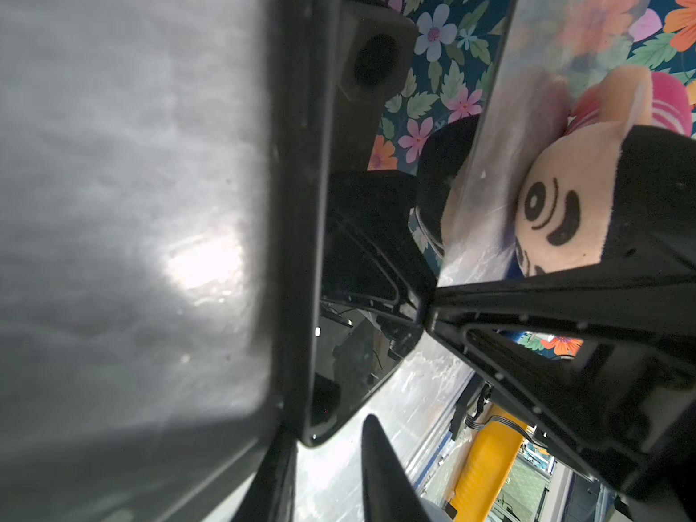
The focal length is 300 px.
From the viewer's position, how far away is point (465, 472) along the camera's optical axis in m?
0.662

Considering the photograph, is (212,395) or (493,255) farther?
(493,255)

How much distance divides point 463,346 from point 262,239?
8.9 cm

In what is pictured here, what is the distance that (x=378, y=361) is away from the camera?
0.374 feet

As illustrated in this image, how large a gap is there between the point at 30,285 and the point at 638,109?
0.241 metres

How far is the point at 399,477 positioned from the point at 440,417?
267 mm

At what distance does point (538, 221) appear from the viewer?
196 millimetres

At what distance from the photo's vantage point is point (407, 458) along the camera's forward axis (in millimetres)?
251

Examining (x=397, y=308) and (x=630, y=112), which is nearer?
(x=397, y=308)

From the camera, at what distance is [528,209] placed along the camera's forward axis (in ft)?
0.671

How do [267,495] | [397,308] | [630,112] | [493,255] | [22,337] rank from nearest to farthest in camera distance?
[22,337]
[267,495]
[397,308]
[630,112]
[493,255]

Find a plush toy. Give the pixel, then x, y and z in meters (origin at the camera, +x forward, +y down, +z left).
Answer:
(569, 200), at (0.176, -0.032, -0.125)

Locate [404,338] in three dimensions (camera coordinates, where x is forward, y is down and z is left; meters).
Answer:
(0.121, 0.030, -0.022)

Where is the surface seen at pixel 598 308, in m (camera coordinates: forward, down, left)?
(0.092, 0.013, -0.074)

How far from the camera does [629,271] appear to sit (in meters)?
0.098

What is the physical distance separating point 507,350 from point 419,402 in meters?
0.120

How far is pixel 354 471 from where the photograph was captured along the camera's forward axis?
160 millimetres

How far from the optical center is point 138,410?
0.177 ft
